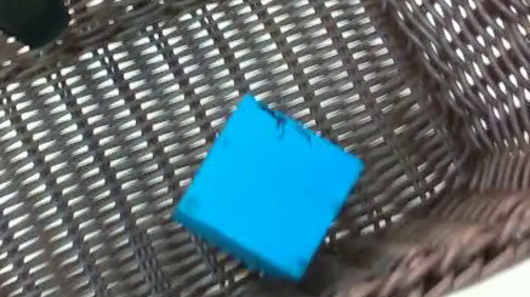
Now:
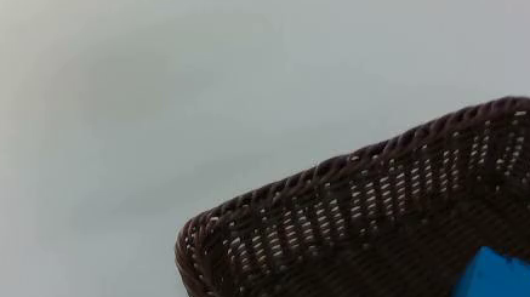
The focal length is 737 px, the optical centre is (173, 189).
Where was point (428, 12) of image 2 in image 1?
out of view
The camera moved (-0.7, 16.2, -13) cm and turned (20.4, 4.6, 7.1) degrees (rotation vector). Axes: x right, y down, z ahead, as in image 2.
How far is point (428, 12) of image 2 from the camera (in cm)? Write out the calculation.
Match in image 1: out of view, so can't triangulate
Estimated depth ≈ 69.0 cm
